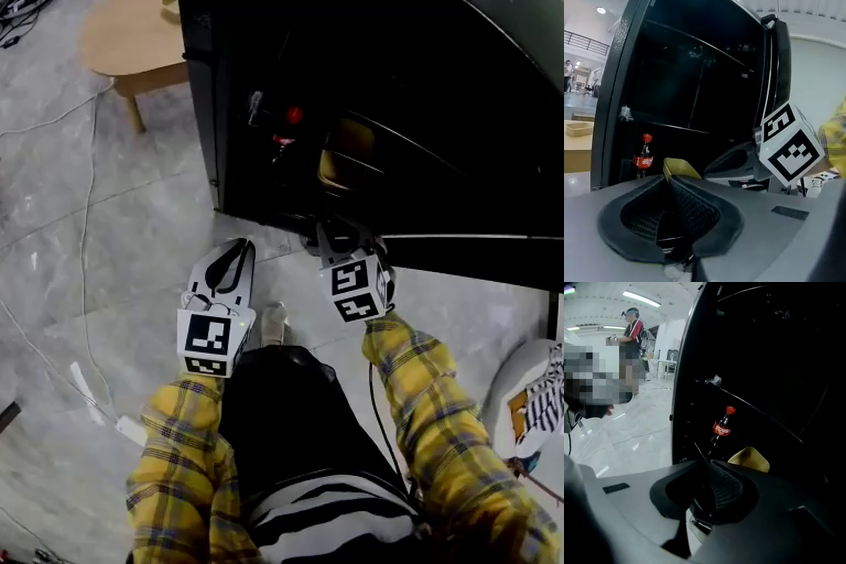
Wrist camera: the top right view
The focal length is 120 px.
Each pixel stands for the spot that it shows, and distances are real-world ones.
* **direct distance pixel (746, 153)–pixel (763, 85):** 20.1 cm.
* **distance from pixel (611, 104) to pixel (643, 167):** 22.6 cm.
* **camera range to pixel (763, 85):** 29.5 cm.
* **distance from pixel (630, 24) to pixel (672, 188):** 22.7 cm.
